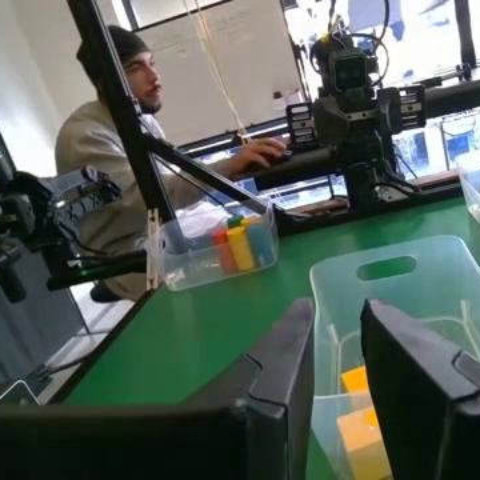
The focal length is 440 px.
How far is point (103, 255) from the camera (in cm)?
86.4
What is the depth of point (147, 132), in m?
0.732
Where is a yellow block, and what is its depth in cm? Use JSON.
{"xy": [238, 240], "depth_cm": 64.6}
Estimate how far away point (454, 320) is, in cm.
40.5
